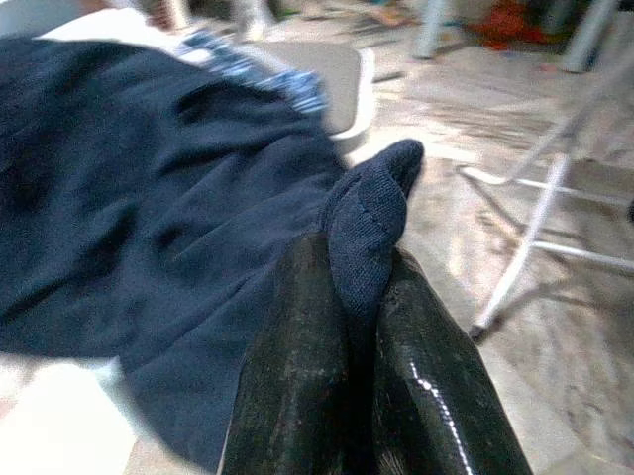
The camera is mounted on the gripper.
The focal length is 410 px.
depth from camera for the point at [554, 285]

1003 millimeters

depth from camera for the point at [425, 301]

65 millimeters

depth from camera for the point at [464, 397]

55 millimeters

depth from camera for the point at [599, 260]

880 millimeters

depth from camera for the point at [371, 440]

66 millimeters

